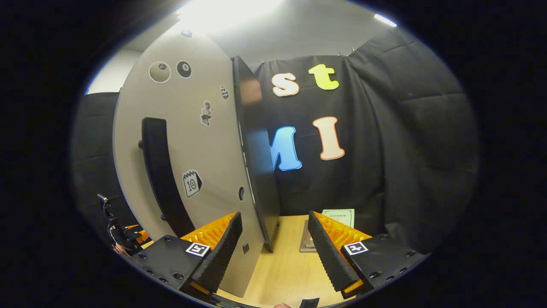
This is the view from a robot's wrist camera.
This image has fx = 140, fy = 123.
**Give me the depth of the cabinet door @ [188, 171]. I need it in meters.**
It's 0.174m away.

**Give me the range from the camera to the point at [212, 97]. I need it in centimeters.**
That's 25.1cm.

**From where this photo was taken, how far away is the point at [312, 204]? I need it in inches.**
It's 30.3in away.

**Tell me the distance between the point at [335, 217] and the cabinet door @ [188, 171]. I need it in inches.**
Roughly 23.3in in a straight line.

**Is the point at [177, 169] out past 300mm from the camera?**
No.

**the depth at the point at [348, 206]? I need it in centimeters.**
The point at [348, 206] sits about 71.4cm away.

